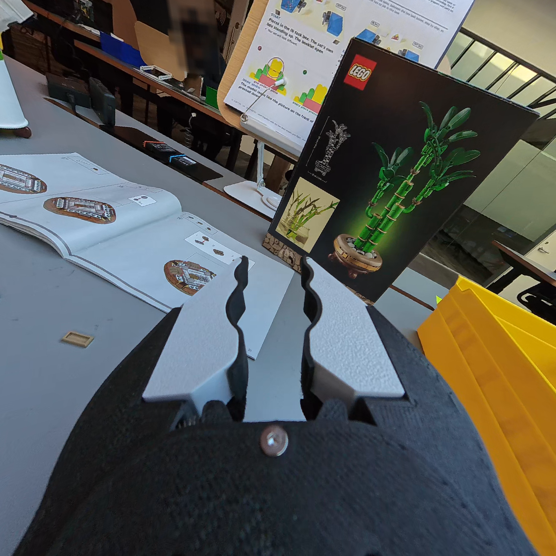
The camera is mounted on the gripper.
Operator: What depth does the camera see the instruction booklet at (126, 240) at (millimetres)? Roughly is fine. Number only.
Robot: 259
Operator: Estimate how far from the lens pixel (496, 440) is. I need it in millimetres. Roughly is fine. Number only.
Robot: 194
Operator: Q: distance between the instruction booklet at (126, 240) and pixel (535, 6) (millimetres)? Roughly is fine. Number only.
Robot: 4628
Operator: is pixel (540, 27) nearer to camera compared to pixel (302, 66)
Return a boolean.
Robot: false
